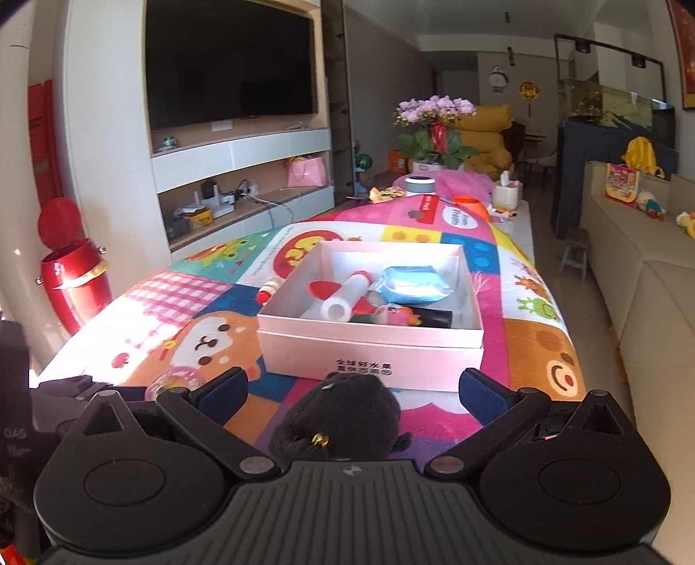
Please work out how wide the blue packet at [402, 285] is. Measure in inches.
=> Approx. 1.6 in
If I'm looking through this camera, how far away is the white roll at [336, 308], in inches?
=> Approx. 11.6 in
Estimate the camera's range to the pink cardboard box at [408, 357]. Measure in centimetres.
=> Approx. 26.3 cm
